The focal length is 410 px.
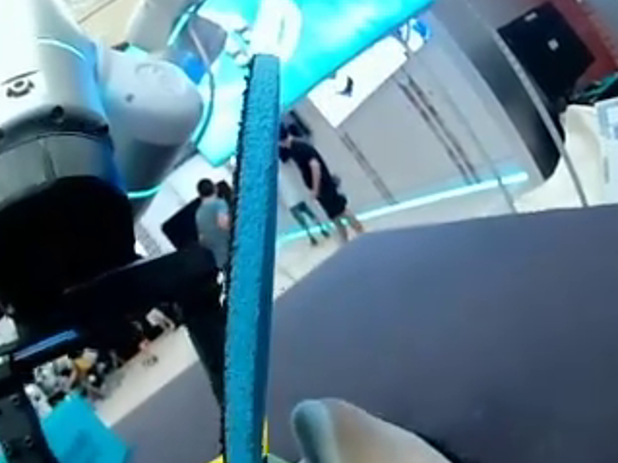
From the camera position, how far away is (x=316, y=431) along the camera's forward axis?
0.105 m

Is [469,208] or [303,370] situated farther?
[469,208]

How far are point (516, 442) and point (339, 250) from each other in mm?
786

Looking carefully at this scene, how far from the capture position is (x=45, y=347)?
0.155m

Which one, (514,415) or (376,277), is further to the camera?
(376,277)

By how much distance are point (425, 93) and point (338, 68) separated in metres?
2.390

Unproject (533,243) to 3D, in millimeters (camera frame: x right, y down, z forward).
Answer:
(231, 3, 377)

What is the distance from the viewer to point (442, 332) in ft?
1.147

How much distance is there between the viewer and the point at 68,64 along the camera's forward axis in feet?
0.684

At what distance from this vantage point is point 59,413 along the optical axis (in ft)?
1.536

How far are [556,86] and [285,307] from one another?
5.230 feet

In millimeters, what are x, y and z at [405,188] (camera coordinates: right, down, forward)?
(1097, -499, 4553)

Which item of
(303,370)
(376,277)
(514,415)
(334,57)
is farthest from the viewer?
(334,57)

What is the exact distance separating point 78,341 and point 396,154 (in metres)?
4.392

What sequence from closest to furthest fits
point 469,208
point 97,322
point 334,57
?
1. point 97,322
2. point 334,57
3. point 469,208

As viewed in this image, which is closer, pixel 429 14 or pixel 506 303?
pixel 506 303

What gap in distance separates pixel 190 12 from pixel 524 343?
0.613 m

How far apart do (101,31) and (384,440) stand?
20.236ft

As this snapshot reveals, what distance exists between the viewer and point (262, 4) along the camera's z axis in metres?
1.330

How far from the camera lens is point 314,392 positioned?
1.304 ft

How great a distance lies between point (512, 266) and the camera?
0.367m

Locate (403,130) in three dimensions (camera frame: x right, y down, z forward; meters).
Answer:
(0.968, -1.031, 4.002)

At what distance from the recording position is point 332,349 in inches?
18.71
